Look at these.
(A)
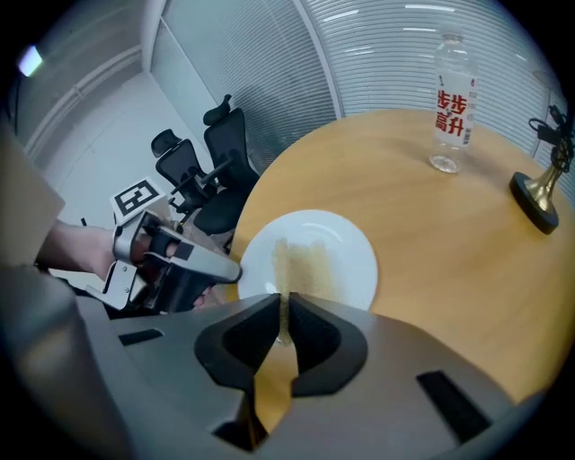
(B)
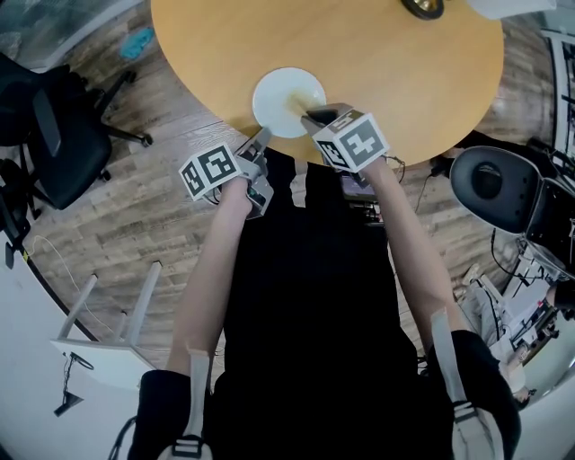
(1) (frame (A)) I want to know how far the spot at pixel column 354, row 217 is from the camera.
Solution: 16.5 cm.
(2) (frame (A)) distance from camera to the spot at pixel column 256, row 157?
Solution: 136.3 cm.
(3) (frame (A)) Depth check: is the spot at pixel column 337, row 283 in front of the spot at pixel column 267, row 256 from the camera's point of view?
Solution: Yep.
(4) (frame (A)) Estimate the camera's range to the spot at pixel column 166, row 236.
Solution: 12.2 cm.
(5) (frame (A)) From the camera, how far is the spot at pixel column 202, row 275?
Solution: 13.3 cm.
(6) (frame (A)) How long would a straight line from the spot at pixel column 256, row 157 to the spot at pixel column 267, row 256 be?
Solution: 147.3 cm.
